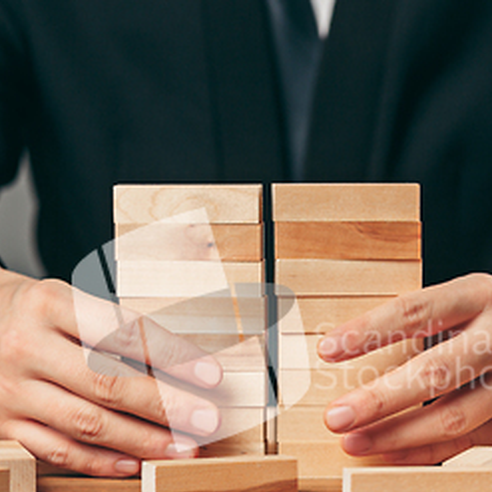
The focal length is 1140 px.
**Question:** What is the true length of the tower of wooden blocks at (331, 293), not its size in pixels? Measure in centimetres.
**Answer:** 14.2 centimeters

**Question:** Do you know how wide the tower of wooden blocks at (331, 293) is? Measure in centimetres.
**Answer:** 7.1 centimeters

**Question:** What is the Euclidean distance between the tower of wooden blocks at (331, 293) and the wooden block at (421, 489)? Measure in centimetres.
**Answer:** 11.4 centimeters

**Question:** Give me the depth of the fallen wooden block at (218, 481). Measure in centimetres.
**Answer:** 48.9 centimeters

